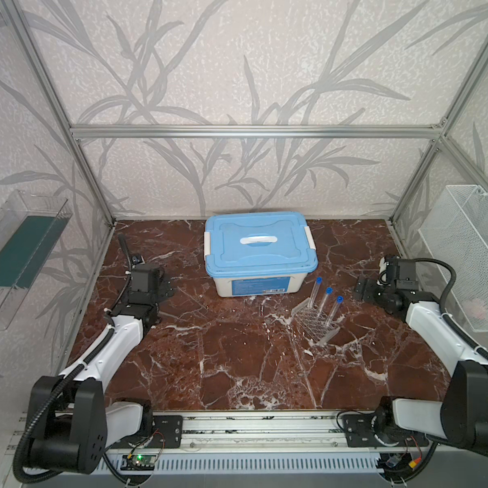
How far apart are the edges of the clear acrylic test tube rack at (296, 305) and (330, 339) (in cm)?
14.1
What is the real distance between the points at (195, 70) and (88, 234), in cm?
69.4
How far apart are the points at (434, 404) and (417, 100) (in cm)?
84.7
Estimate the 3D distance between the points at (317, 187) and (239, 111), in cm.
43.1
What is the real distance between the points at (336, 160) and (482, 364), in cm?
79.6
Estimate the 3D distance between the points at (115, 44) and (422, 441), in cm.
128.0
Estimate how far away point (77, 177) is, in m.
1.045
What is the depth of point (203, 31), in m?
0.776
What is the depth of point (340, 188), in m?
1.178
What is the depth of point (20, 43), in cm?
75.5
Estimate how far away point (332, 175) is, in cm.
113.0
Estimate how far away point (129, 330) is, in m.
0.572
